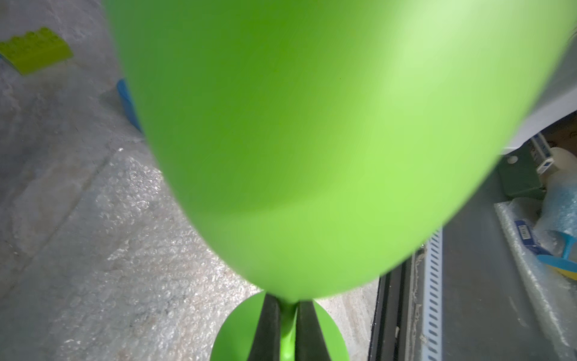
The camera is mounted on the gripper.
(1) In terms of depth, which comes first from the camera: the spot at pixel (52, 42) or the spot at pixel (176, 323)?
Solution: the spot at pixel (176, 323)
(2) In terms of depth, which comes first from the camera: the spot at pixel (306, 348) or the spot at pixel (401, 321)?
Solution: the spot at pixel (306, 348)
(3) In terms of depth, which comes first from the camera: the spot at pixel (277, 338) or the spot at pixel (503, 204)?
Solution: the spot at pixel (277, 338)
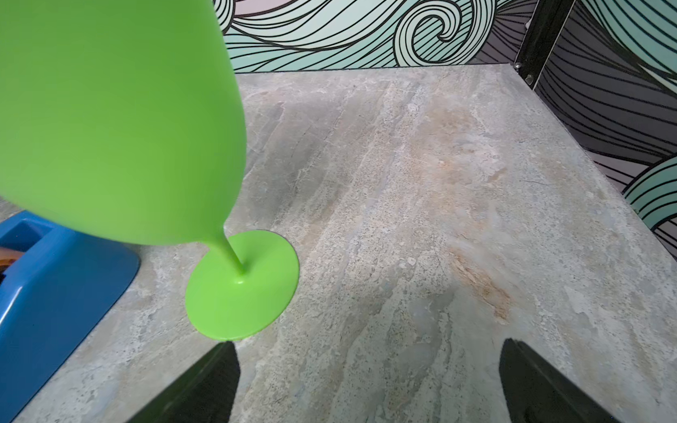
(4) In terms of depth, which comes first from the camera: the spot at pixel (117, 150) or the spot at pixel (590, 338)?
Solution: the spot at pixel (117, 150)
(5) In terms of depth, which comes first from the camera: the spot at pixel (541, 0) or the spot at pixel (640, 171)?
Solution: the spot at pixel (640, 171)
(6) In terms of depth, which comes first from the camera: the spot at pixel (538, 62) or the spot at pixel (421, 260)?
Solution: the spot at pixel (421, 260)
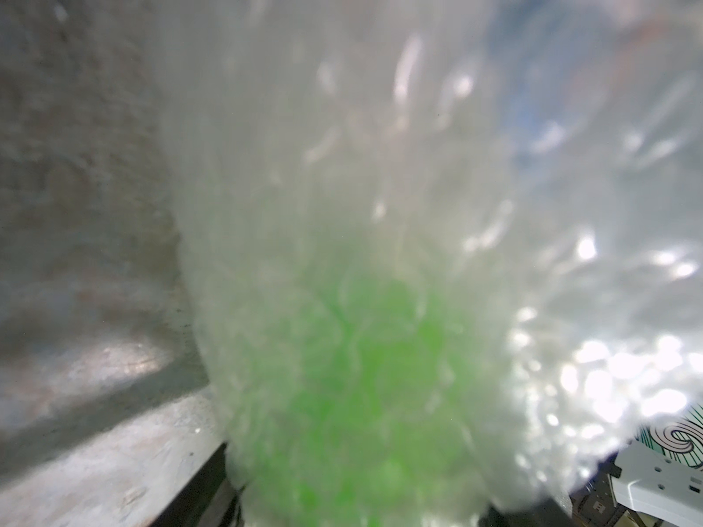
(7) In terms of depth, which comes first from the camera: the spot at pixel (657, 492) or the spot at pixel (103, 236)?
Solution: the spot at pixel (103, 236)
